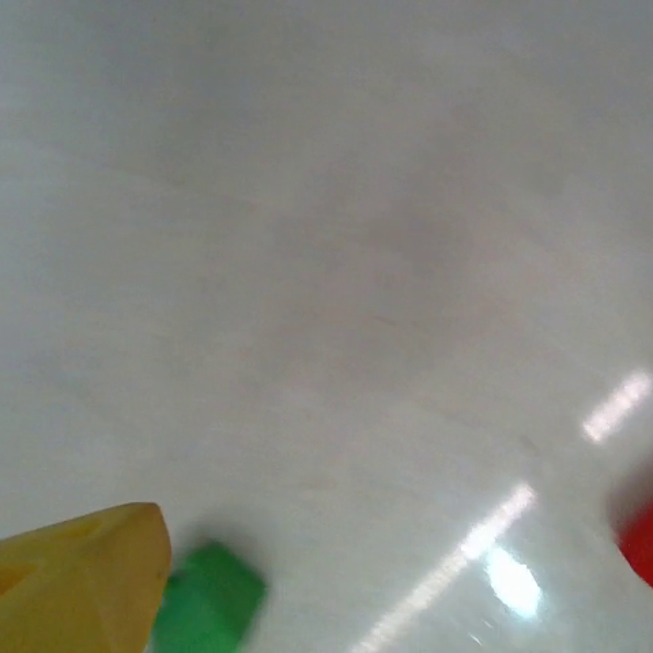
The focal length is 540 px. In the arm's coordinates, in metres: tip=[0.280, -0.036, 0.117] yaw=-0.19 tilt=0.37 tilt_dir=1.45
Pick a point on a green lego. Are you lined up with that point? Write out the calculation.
Green lego: pixel (214, 595)
Where the gripper would land: (420, 399)
Offset right in the image ≈ -0.074 m
Offset up in the image ≈ -0.066 m
Image right, in the arm's axes = (cos(yaw), sin(yaw)) = (cos(-0.19), sin(-0.19)) = (0.982, -0.189)
Image up, in the arm's axes = (-sin(yaw), cos(yaw)) = (0.189, 0.982)
Move = offset right × image right + offset up × image up = -0.074 × (0.982, -0.189) + (-0.066) × (0.189, 0.982) = (-0.085, -0.051) m
Goal = tip + move = (0.280, -0.036) + (-0.085, -0.051) = (0.195, -0.087) m
Distance to move = √((-0.085)² + (-0.051)²) = 0.099 m
Lined up (within 0.02 m)? 0.099 ≥ 0.02, so no
